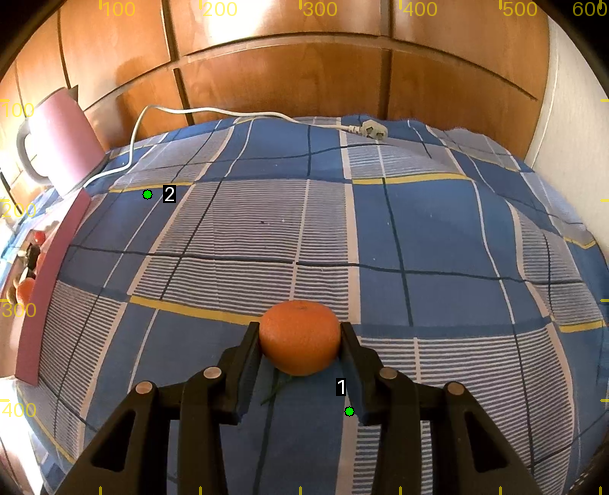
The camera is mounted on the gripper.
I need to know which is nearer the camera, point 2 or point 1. Point 1, it seems.
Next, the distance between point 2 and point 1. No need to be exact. The distance is about 30 cm.
